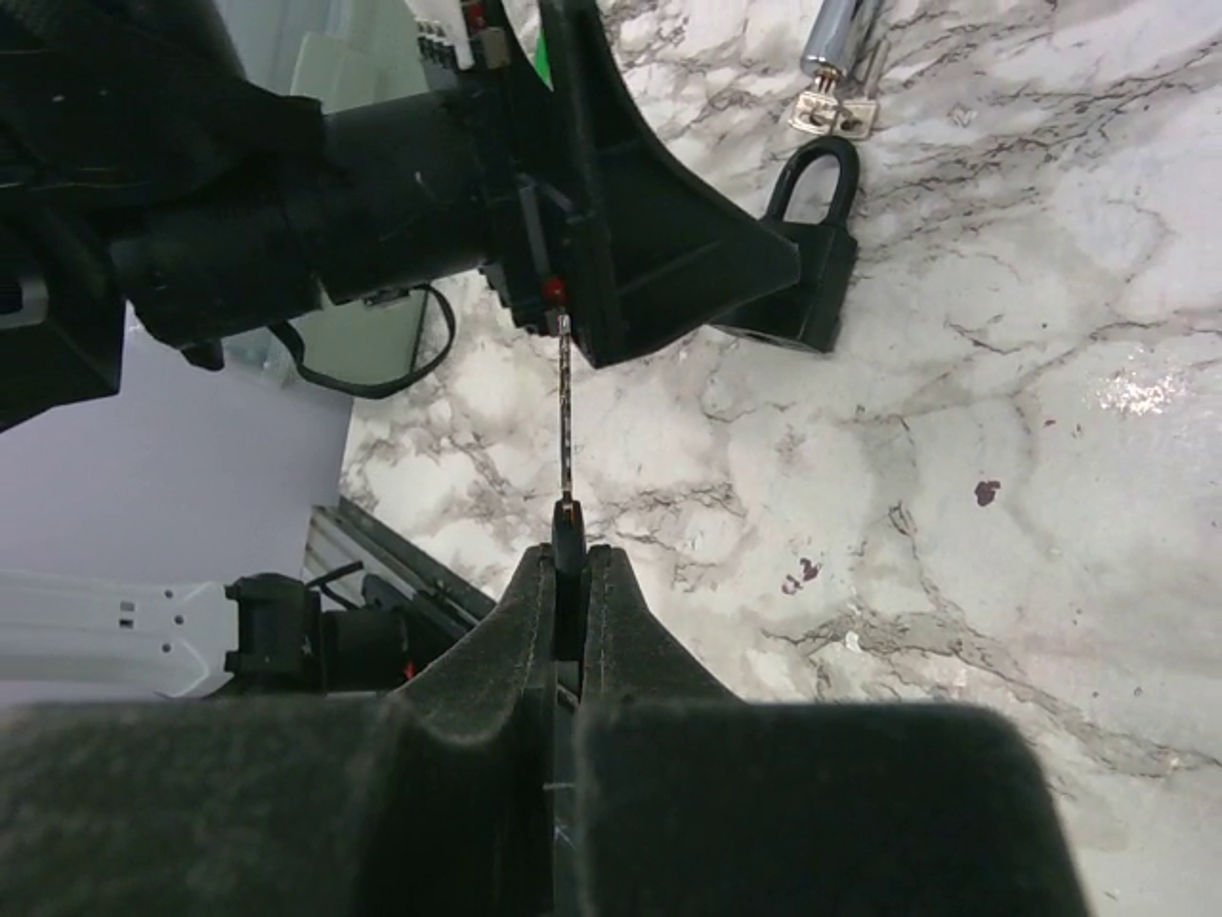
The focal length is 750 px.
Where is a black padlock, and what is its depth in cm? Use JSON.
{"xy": [799, 316], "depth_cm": 29.6}
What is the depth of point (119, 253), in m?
0.20
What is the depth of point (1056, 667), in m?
0.23
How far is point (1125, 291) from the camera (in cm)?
22.8
